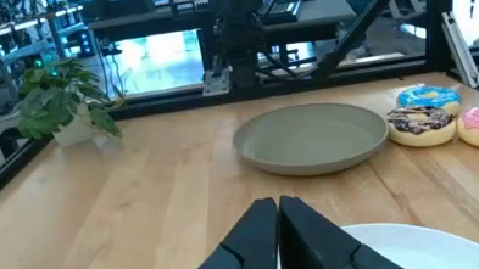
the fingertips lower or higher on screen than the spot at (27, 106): Lower.
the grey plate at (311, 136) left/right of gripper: Right.
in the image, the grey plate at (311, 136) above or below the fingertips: Above.
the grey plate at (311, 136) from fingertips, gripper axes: 0.091 m right / 0.128 m down / 0.412 m forward.
